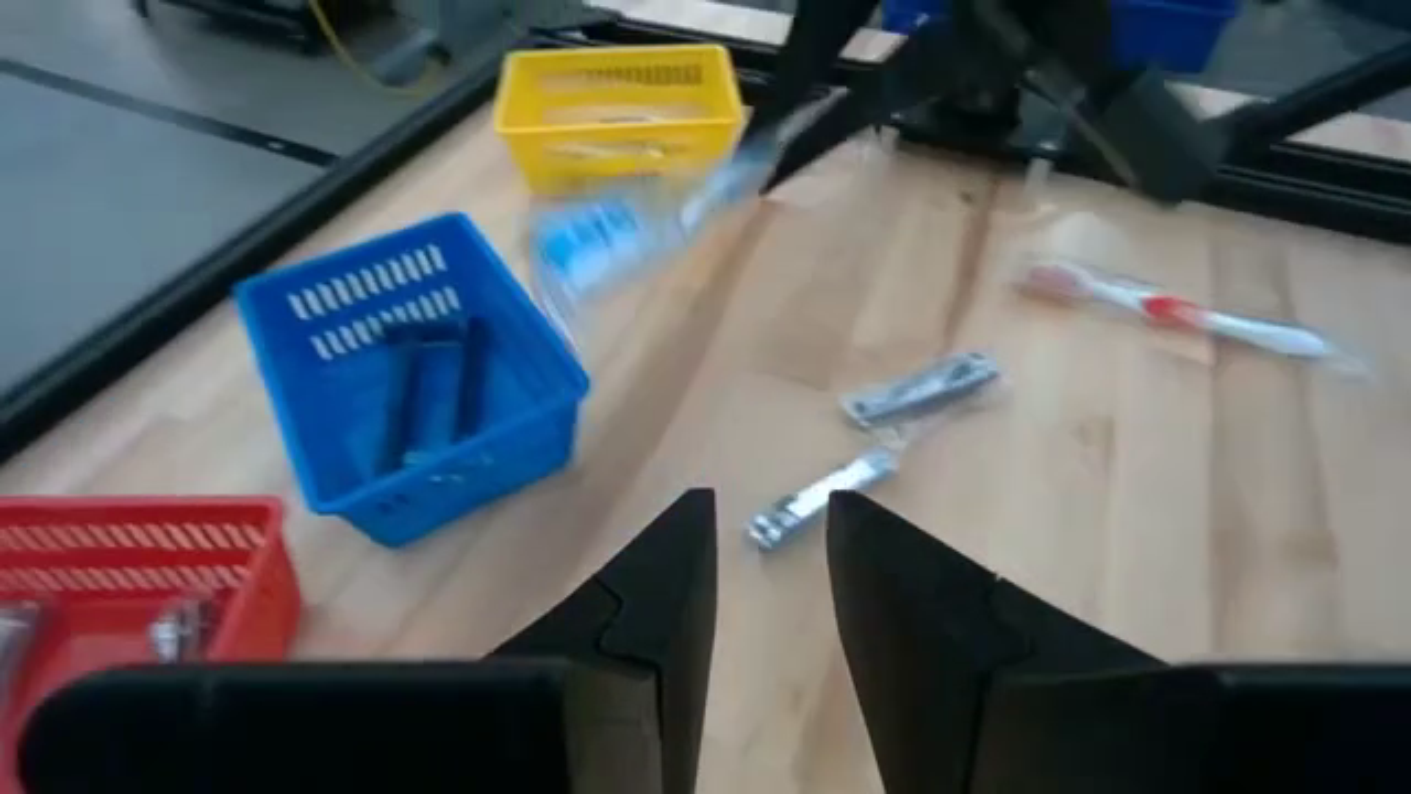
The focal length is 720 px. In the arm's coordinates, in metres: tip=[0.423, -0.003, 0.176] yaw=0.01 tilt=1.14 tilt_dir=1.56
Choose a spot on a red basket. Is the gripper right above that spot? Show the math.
Red basket: at (104, 559)
Going straight down, the gripper lands: below the picture
Offset right in the picture ≈ -0.238 m
Offset up in the picture ≈ 0.086 m
Picture right, in the arm's axes = (cos(yaw), sin(yaw)) = (cos(0.01), sin(0.01)) = (1.000, 0.010)
Picture up, in the arm's axes = (-sin(yaw), cos(yaw)) = (-0.010, 1.000)
Move = offset right * picture right + offset up * picture up = -0.238 * (1.000, 0.010) + 0.086 * (-0.010, 1.000) = (-0.239, 0.084) m
Goal = tip + move = (0.423, -0.003) + (-0.239, 0.084) = (0.184, 0.081) m
Length of the move = sqrt((-0.239)^2 + 0.084^2) = 0.253 m
Lined up (within 0.02 m)? 0.253 >= 0.02, so no
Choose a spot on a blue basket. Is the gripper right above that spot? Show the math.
Blue basket: at (424, 274)
Going straight down, the gripper lands: below the picture
Offset right in the picture ≈ -0.158 m
Offset up in the picture ≈ 0.251 m
Picture right, in the arm's axes = (cos(yaw), sin(yaw)) = (cos(0.01), sin(0.01)) = (1.000, 0.010)
Picture up, in the arm's axes = (-sin(yaw), cos(yaw)) = (-0.010, 1.000)
Move = offset right * picture right + offset up * picture up = -0.158 * (1.000, 0.010) + 0.251 * (-0.010, 1.000) = (-0.161, 0.249) m
Goal = tip + move = (0.423, -0.003) + (-0.161, 0.249) = (0.262, 0.246) m
Length of the move = sqrt((-0.161)^2 + 0.249^2) = 0.297 m
Lined up (within 0.02 m)? 0.297 >= 0.02, so no
